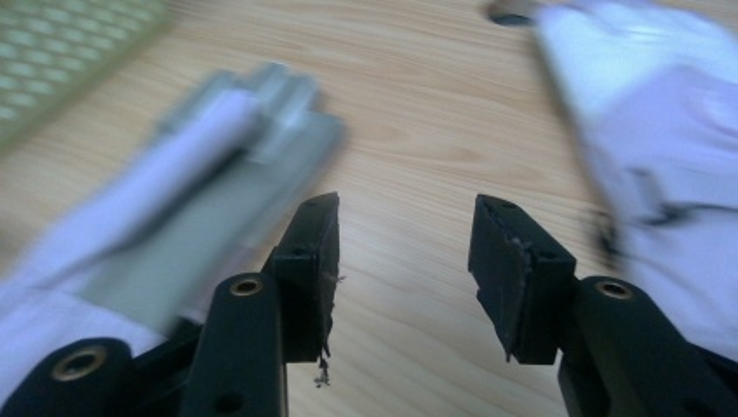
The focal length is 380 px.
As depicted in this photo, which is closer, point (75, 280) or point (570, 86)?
point (75, 280)

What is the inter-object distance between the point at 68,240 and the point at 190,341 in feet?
0.529

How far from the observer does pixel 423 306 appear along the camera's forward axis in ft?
0.593

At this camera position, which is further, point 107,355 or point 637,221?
point 637,221

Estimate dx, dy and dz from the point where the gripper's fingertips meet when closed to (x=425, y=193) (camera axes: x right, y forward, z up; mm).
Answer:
(24, 105, 15)

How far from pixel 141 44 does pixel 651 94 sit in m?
0.389

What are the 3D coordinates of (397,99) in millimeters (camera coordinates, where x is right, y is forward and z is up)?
(21, 265, 76)

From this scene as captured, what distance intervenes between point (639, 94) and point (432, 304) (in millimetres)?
151

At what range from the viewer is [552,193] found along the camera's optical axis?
0.208m

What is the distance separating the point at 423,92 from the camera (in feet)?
0.874

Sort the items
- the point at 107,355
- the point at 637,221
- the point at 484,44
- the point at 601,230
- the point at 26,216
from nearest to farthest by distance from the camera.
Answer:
the point at 107,355, the point at 637,221, the point at 601,230, the point at 26,216, the point at 484,44

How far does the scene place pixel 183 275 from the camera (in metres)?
0.170

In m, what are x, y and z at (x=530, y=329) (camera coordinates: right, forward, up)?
(0.033, 0.077, -0.025)

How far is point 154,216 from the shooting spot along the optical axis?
18.4 cm

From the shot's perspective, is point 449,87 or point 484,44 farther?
point 484,44

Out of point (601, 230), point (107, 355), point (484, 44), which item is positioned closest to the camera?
point (107, 355)

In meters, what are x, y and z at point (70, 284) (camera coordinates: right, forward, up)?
(-0.136, 0.171, -0.035)

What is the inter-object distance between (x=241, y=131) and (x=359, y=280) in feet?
0.318

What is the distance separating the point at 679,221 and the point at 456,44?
20.3cm

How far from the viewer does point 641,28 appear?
0.218 m

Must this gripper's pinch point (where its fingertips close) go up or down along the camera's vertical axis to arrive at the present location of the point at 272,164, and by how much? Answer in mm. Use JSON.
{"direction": "up", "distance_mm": 31}

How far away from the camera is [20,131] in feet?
0.919

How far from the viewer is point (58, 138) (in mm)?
281

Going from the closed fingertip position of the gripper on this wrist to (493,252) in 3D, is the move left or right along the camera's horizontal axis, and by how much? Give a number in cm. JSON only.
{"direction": "right", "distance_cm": 2.1}

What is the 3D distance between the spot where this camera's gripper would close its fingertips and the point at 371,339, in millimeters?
83

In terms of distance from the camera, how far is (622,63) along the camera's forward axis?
0.206 meters
